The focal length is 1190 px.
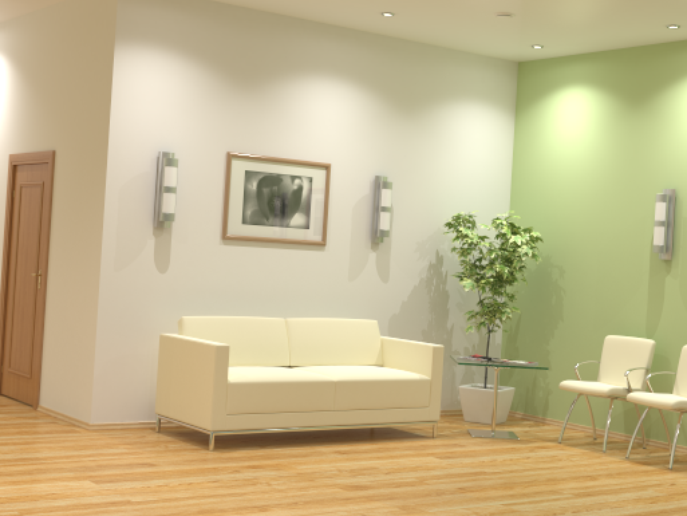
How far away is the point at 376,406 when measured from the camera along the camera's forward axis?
9128 mm

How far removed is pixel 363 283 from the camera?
1032 cm

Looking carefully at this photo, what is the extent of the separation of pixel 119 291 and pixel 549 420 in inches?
162

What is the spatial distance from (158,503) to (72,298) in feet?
10.3

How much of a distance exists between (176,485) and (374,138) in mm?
4228

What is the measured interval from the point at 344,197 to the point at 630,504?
396cm

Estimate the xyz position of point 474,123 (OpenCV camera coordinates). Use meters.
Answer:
(1.22, -1.24, 10.98)

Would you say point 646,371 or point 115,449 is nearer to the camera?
point 115,449

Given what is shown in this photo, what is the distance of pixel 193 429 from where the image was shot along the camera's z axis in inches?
337

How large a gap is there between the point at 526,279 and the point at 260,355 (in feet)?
9.86

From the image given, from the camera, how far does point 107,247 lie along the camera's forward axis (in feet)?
29.3

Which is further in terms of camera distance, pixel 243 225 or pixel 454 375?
pixel 454 375

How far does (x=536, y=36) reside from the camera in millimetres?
9954

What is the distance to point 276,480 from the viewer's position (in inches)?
291

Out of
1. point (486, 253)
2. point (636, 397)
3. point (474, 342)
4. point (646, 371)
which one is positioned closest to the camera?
point (636, 397)

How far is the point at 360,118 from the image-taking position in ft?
33.6

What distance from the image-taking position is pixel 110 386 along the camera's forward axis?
354 inches

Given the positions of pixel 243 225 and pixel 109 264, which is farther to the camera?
pixel 243 225

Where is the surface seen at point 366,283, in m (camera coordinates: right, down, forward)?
(0.20, 0.22, 10.33)

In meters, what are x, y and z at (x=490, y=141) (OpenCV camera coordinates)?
(1.39, -1.09, 11.10)

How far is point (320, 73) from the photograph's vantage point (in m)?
9.98

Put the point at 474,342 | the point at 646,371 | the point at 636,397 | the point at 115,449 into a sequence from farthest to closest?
the point at 474,342 → the point at 646,371 → the point at 636,397 → the point at 115,449

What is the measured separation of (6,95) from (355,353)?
13.1 feet
